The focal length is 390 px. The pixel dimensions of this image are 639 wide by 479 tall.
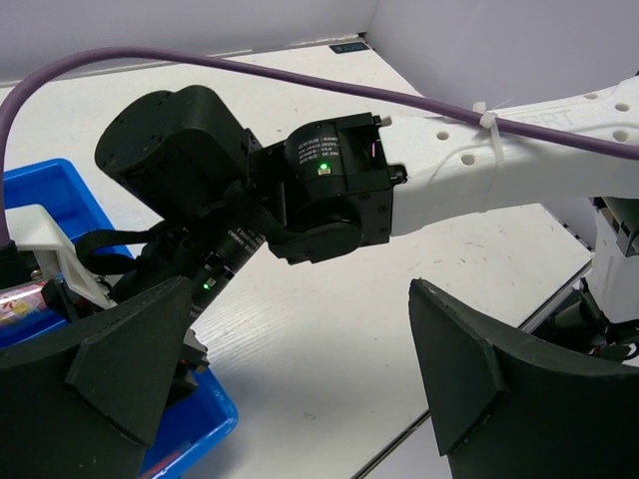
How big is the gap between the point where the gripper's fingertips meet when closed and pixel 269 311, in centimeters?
34.4

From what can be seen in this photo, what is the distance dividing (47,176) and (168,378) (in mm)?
397

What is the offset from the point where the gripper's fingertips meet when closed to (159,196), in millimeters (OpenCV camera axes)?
(-76, -42, 59)

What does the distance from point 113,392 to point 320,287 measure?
43.4 centimetres

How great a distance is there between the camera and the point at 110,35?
2.099 feet

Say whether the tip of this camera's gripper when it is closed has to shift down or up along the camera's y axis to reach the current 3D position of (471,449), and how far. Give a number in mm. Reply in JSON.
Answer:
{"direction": "down", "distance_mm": 31}

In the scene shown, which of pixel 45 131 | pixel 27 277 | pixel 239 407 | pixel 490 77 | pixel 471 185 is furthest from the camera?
pixel 490 77

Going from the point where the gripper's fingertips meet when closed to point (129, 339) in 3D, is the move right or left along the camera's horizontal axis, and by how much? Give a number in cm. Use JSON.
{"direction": "left", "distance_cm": 4.2}

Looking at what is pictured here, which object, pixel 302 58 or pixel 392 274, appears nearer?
pixel 392 274

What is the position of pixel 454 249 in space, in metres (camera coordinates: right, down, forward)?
(0.230, 0.011, 0.629)

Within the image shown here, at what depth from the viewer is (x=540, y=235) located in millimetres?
709

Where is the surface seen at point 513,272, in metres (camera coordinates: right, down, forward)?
(0.329, 0.048, 0.635)

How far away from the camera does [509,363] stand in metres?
0.07

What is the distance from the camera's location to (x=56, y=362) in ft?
0.24

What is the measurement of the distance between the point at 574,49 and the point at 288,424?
766mm

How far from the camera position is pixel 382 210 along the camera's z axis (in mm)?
232

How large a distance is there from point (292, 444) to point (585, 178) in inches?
14.05

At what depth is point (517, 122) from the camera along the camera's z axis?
0.23 m

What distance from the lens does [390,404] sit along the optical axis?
0.46 m

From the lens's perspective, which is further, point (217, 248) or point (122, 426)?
point (217, 248)

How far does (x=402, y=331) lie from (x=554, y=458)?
0.47 meters

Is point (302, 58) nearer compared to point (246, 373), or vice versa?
point (246, 373)

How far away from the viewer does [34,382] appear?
0.07m

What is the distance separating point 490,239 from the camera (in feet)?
2.18

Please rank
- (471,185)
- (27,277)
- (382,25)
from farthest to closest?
(382,25), (471,185), (27,277)

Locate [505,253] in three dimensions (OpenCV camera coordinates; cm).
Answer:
(32.5, 1.8, 65.5)

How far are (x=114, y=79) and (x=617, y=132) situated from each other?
0.69 m
